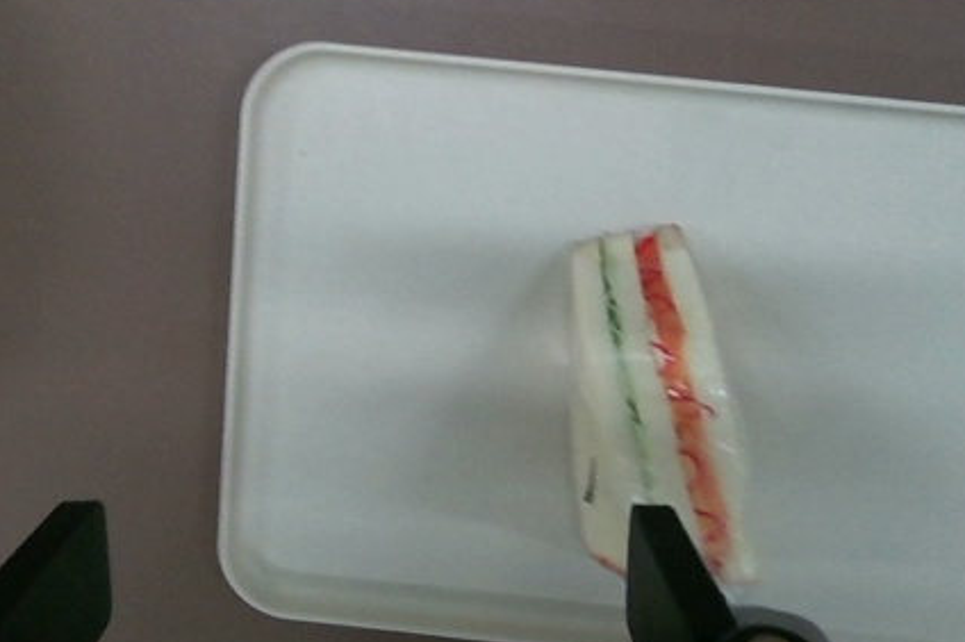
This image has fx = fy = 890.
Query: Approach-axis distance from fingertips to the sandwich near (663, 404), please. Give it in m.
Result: ~0.165 meters
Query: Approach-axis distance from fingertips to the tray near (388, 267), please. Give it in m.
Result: ~0.232 meters
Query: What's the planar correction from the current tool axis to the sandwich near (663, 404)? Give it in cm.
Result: 9.7 centimeters to the right and 4.0 centimeters down
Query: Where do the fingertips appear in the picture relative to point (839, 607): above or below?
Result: above
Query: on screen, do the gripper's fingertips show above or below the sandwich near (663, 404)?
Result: below
